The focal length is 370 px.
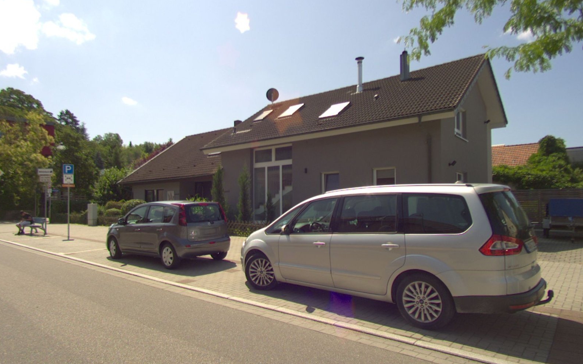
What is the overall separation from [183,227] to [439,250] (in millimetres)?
5529

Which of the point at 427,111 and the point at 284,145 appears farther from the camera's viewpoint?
the point at 284,145

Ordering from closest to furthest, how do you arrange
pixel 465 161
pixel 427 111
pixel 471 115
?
1. pixel 427 111
2. pixel 465 161
3. pixel 471 115

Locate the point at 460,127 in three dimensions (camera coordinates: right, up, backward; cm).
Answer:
(776, 244, -1755)

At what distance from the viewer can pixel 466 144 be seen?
56.8 ft

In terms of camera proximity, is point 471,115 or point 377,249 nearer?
point 377,249

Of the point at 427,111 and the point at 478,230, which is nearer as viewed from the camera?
the point at 478,230

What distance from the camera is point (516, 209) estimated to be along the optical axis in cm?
427

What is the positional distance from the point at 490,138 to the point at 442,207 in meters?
20.8

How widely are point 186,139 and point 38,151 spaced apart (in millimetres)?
17182

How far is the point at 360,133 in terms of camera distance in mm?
16237

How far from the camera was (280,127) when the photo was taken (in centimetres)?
1947

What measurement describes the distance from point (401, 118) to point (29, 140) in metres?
39.7

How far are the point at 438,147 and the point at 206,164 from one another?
1486cm

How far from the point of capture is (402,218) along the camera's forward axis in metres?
4.72

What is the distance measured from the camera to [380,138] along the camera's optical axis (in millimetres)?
15676

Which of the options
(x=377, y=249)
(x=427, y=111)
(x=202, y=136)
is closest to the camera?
(x=377, y=249)

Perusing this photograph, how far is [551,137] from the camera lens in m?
36.3

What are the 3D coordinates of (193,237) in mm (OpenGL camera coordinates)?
(-2225, -1216, -8155)

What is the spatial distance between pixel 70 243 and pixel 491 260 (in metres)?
14.9

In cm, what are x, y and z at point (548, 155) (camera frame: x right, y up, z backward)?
(2402, 236, -3624)

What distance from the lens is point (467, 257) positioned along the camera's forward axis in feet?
13.5

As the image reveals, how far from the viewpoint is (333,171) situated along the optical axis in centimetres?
1691
